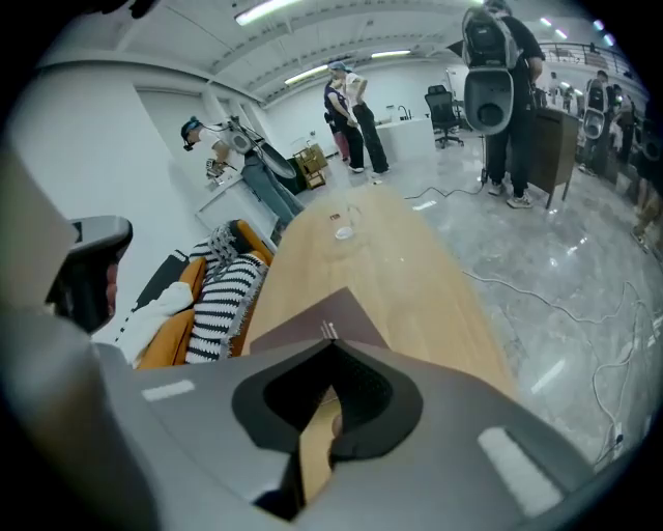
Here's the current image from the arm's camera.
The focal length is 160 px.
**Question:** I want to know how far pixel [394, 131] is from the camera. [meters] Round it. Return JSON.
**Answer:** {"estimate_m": 1.70}

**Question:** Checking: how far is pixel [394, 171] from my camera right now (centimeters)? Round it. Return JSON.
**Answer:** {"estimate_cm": 179}

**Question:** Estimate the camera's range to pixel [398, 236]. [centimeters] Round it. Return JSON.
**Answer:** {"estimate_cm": 37}

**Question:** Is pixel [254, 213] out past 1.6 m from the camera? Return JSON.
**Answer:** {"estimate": false}

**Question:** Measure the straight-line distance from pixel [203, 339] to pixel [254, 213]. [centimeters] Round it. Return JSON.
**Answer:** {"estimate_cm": 111}

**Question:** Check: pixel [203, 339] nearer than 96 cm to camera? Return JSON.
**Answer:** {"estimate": true}

